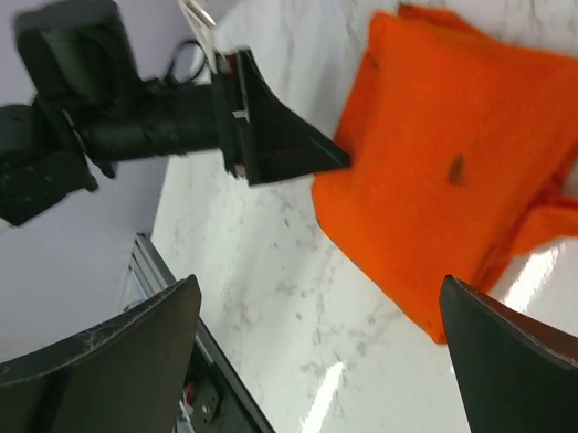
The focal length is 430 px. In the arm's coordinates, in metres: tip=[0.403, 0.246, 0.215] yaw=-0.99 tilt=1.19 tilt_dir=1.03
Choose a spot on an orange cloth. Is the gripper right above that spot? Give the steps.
Orange cloth: pixel (464, 128)
Going straight down, the gripper lands at: (537, 286)
Offset right in the picture ≈ -0.028 m
Offset up in the picture ≈ 0.107 m
Picture right, in the arm's axes = (cos(yaw), sin(yaw)) = (cos(-0.99), sin(-0.99)) = (0.549, -0.836)
Picture up, in the arm's axes = (-sin(yaw), cos(yaw)) = (0.836, 0.549)
Move = offset right × picture right + offset up × picture up = -0.028 × (0.549, -0.836) + 0.107 × (0.836, 0.549) = (0.074, 0.082) m
Goal = tip + move = (0.403, 0.246) + (0.074, 0.082) = (0.477, 0.328) m
Length of the move = √(0.074² + 0.082²) = 0.110 m
Lined up (within 0.02 m)? 0.110 ≥ 0.02, so no
